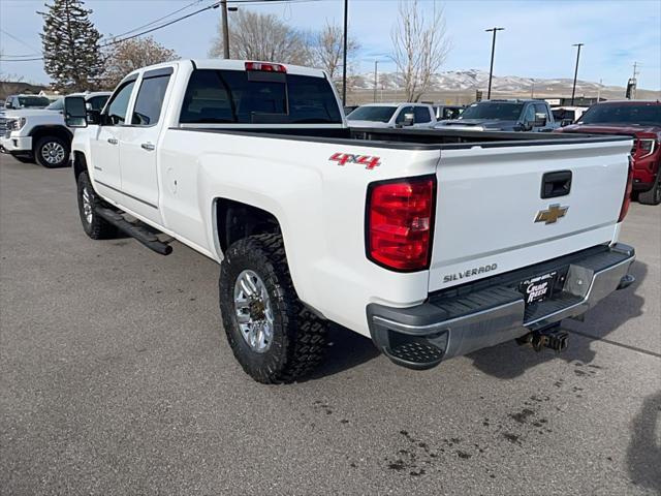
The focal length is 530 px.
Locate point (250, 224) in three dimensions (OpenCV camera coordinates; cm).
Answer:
(-56, -16, 371)

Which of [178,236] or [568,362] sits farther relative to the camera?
[178,236]

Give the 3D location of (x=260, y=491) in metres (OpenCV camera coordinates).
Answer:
(-0.32, 1.10, 2.41)

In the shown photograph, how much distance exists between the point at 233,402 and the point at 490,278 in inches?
63.8

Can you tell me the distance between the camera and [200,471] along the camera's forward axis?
8.29ft

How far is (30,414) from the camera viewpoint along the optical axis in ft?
9.70

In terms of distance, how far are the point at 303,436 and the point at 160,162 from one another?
2590 mm

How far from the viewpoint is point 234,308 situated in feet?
11.4

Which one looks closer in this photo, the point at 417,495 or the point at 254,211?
the point at 417,495

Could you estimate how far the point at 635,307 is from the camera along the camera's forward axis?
4.62 metres

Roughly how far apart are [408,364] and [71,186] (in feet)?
36.5

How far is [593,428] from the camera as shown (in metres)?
2.89

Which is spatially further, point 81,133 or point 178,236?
point 81,133

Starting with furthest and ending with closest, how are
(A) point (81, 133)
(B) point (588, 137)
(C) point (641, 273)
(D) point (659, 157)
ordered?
(D) point (659, 157)
(A) point (81, 133)
(C) point (641, 273)
(B) point (588, 137)

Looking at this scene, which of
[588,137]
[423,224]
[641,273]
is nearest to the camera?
[423,224]

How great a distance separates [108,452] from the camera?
8.70 feet

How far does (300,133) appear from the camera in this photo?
201 inches

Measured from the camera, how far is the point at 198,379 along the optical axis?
3.37m

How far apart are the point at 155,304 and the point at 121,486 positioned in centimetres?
237

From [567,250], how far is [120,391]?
9.16ft

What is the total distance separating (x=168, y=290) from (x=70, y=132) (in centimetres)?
1213

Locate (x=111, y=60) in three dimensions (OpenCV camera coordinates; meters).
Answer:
(-19.30, -16.48, 46.66)

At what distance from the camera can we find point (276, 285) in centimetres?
297
